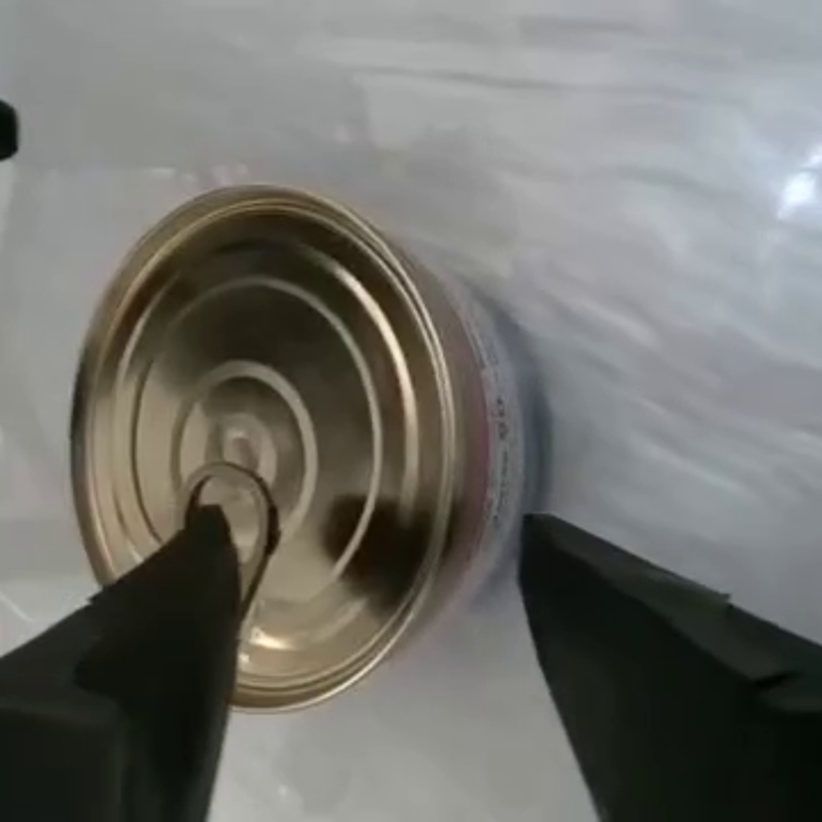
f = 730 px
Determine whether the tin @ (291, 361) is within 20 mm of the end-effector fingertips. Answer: No
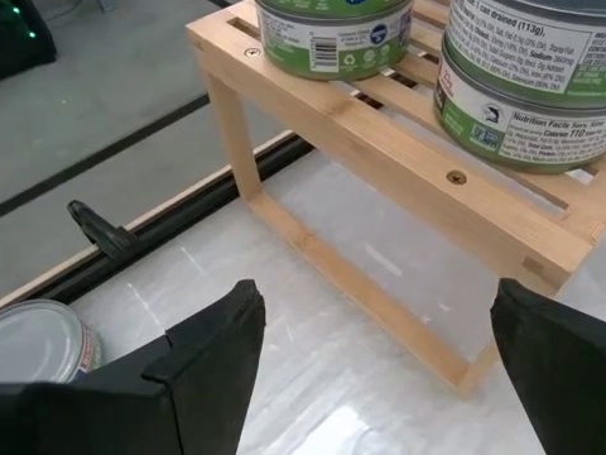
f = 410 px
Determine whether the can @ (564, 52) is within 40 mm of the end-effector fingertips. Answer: No
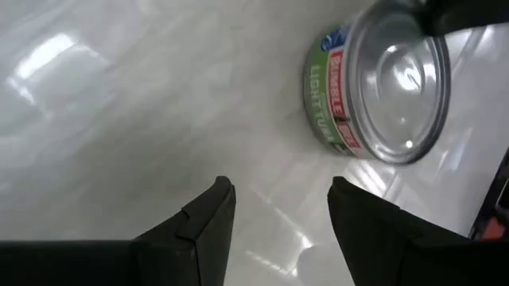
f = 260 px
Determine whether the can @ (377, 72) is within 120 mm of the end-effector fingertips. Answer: Yes
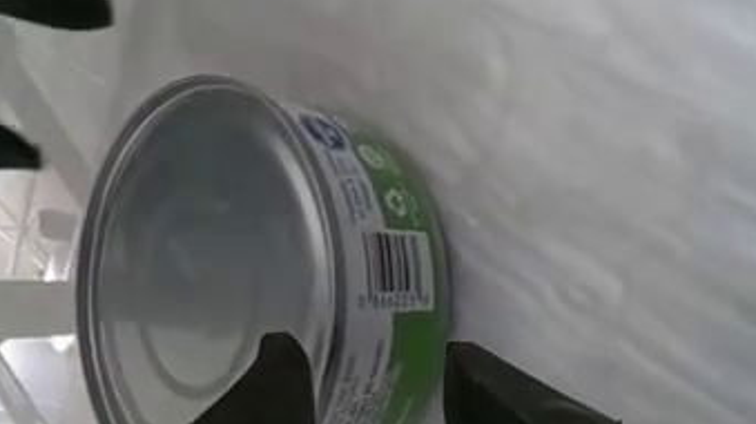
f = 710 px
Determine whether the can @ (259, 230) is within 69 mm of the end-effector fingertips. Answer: Yes
